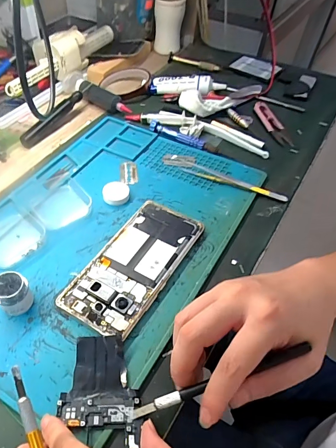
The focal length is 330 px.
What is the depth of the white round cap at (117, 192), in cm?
38.7
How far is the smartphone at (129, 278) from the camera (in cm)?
32.7
